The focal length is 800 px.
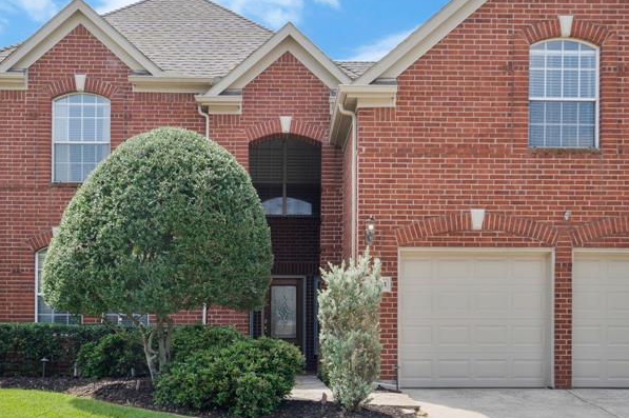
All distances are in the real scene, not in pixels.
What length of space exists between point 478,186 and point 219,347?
509 cm

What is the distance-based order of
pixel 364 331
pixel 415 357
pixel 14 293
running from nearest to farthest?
pixel 364 331 → pixel 415 357 → pixel 14 293

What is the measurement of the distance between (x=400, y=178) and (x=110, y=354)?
5592mm

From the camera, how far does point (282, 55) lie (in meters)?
16.1

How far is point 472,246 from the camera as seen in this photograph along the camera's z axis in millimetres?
13164

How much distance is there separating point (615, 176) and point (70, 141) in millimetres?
10413

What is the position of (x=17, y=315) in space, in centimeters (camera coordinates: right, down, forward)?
(-592, 212, 1588)

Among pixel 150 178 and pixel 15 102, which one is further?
pixel 15 102

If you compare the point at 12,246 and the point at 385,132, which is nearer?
the point at 385,132

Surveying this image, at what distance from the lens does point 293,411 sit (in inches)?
404

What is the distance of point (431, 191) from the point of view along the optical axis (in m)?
13.1

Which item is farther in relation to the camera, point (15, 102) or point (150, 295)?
point (15, 102)

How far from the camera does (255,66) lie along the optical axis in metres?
15.9

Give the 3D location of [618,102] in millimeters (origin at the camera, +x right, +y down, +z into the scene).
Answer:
(5057, -1770, 13456)

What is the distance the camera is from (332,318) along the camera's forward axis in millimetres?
10288

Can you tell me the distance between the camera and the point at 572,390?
13114mm

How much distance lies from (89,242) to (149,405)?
2488mm

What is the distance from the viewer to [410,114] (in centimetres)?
1323

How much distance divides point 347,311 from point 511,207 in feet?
14.3

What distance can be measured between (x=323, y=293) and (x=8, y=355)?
6998 millimetres

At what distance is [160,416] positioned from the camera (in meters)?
9.85

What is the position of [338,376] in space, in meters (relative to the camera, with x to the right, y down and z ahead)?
(0.30, 2.10, 10.11)

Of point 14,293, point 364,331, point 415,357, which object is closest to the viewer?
point 364,331
